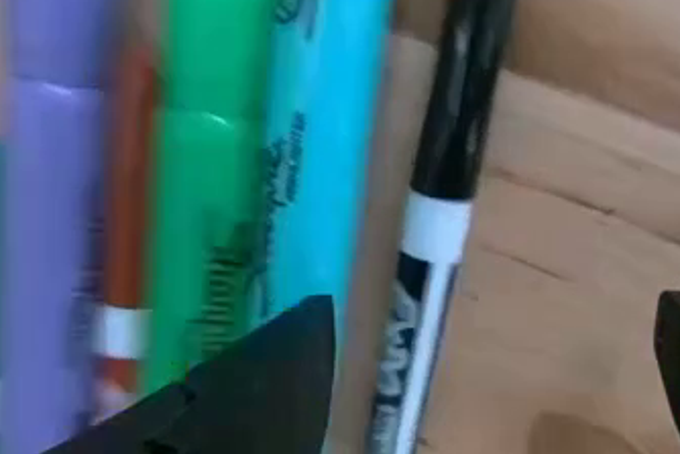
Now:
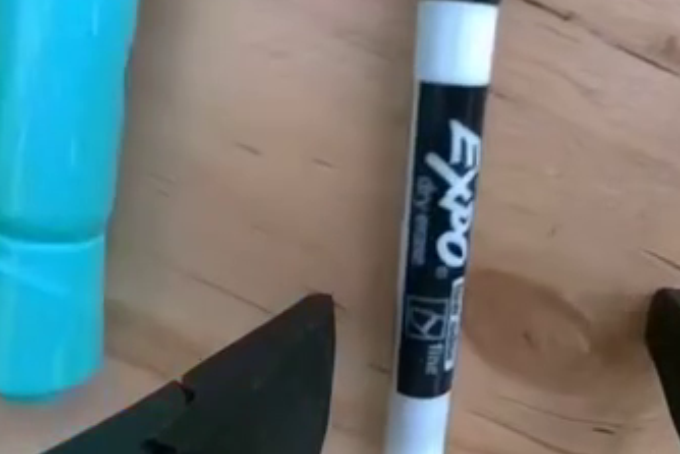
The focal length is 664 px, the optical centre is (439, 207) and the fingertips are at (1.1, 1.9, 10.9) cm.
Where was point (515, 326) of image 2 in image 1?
out of view
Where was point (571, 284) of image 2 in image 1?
[628, 426]
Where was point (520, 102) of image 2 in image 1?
[573, 280]
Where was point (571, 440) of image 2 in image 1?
out of view
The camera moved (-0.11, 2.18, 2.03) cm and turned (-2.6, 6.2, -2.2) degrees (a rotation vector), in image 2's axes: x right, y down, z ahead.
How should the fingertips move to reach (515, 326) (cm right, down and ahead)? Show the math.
In image 1: out of view, so can't triangulate
Depth ~ 10.0 cm
Right of the camera = (x - centre x) * depth / focal length = (515 - 439) * 10.0 / 664 = 1.1 cm
Down from the camera = (y - centre y) * depth / focal length = (326 - 207) * 10.0 / 664 = 1.8 cm
From the fingertips = (right, down, depth) - fingertips = (1.1, 1.8, 10.0) - (1.1, 1.9, 10.9) = (0.0, -0.1, -0.9) cm
Is that point where the fingertips would close? yes
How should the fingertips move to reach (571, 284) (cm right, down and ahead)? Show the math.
In image 1: (628, 426)
Lens distortion: small
With the camera's turn undone = (628, 426) rotated by (2.6, -6.2, 2.2) degrees = (543, 394)
Disparity in y = 394 - 284 = 110 px
Pixels from centre = 394 - 207 = 187 px
Depth = (focal length * move down - pixels from centre * move ahead) / disparity = (664 * 2.18 - 187 * 2.03) / 110 = (1447.52 - 379.61) / 110 = 1067.91 / 110 = 9.7 cm
Right of the camera = (x - centre x) * depth / focal length = (571 - 439) * 9.7 / 664 = 1.9 cm
Down from the camera = (y - centre y) * depth / focal length = (284 - 207) * 9.7 / 664 = 1.1 cm
From the fingertips = (right, down, depth) - fingertips = (1.9, 1.1, 9.7) - (1.1, 1.9, 10.9) = (0.8, -0.8, -1.2) cm
Is that point where the fingertips would close? maybe
